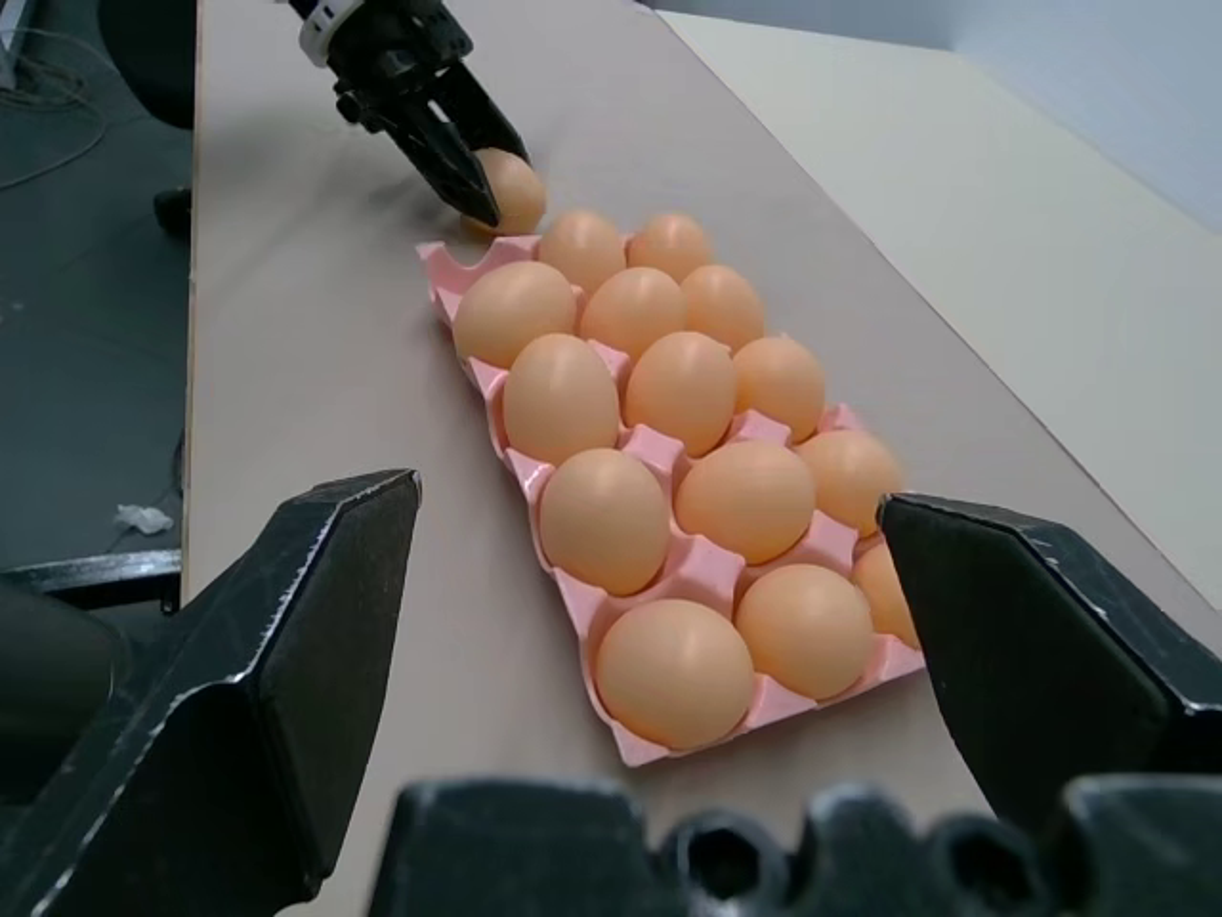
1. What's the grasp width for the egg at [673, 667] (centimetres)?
Approximately 4.2 centimetres
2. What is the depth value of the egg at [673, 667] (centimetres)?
Approximately 19.2 centimetres
